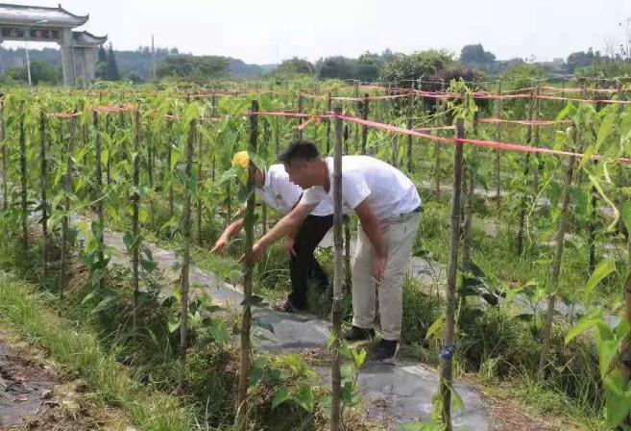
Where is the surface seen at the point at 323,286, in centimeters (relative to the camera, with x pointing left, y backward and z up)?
(-5, -444, -49)

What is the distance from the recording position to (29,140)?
5.28m

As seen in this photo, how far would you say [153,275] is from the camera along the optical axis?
425cm

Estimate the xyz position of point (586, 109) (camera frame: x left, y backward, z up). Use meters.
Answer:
(-1.19, -2.80, 0.46)

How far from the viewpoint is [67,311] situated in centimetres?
420

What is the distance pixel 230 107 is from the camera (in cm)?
413

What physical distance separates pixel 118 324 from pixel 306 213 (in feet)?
4.83

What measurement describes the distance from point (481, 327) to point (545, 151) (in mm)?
2024

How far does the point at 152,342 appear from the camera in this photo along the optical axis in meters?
3.72

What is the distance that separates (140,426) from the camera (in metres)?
2.90

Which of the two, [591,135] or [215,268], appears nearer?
[591,135]

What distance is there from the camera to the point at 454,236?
205 cm

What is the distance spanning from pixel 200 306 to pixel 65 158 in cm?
205

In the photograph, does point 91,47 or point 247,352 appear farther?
point 91,47

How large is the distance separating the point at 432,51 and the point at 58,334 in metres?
17.3

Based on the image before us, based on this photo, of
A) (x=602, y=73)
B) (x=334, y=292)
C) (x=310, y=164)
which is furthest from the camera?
(x=602, y=73)

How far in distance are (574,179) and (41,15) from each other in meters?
40.7

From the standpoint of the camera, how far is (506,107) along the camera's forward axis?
13914 millimetres

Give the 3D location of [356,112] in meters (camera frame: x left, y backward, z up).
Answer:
(-0.44, -6.86, 1.11)

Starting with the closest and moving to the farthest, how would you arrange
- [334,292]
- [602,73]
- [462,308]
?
[334,292], [462,308], [602,73]

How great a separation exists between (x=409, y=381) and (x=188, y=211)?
54.3 inches

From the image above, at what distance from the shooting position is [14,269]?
4867 millimetres

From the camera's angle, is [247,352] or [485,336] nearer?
[247,352]
